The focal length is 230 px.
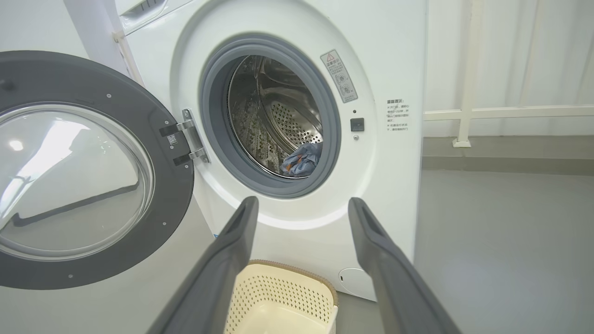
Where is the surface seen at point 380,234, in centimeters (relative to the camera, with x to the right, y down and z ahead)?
(3.2, 1.8, 8.7)

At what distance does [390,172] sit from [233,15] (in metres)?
0.38

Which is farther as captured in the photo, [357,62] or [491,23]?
[491,23]

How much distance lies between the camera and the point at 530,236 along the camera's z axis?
66.6 cm

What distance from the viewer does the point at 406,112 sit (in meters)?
0.32

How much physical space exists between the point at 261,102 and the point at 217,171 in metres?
0.38

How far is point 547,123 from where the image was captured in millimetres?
1004

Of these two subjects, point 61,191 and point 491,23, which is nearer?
point 61,191

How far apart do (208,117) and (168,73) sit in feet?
0.40

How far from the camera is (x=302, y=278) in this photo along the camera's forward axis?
0.55 meters

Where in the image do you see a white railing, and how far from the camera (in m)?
(511, 114), 0.985 m

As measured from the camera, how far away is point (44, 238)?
1.307 ft

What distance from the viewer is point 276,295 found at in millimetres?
625

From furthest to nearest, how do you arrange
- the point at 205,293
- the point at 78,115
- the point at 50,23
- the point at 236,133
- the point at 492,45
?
the point at 50,23, the point at 492,45, the point at 236,133, the point at 78,115, the point at 205,293

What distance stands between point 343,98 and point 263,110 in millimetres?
550

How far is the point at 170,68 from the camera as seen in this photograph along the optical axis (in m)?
0.48

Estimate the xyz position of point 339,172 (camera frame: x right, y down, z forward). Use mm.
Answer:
(83, -27, 445)

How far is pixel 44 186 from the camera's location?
386 mm
